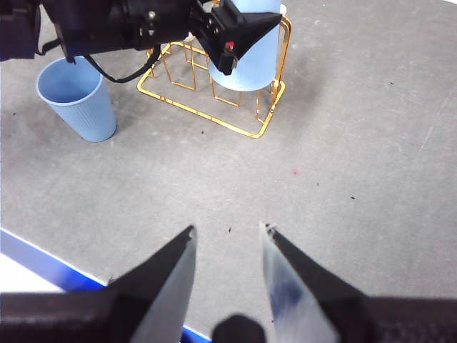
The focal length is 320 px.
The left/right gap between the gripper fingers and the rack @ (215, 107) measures 3.0 centimeters left.
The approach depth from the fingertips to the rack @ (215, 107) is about 41.9 centimeters.
